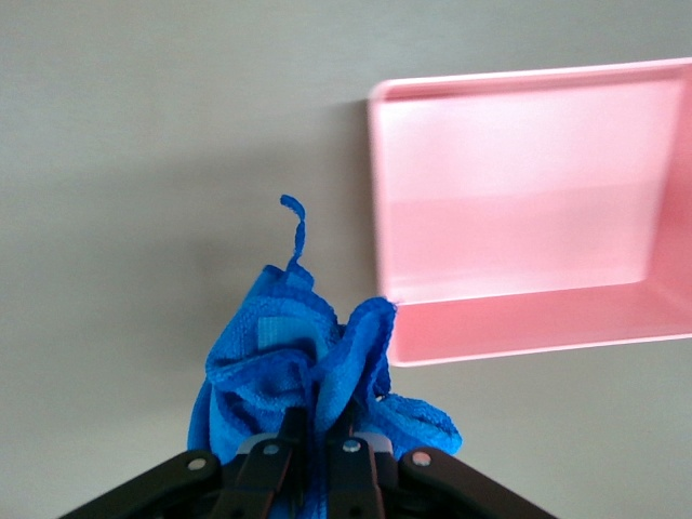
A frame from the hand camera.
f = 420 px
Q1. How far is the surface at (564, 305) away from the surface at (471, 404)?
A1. 0.167 metres

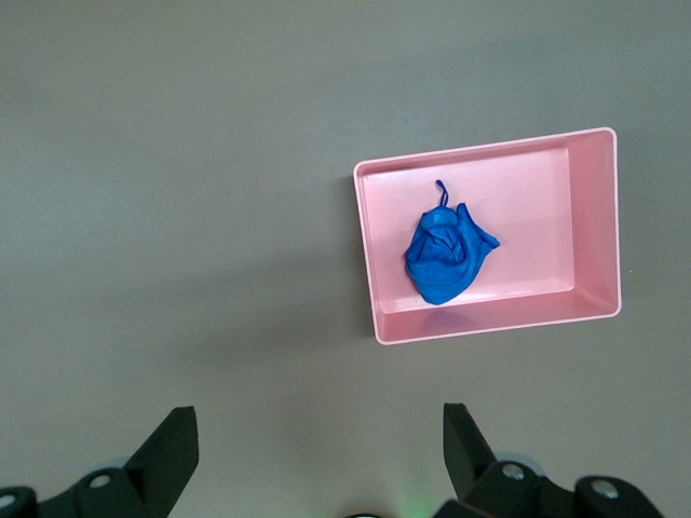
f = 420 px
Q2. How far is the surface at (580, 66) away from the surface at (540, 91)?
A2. 0.062 metres

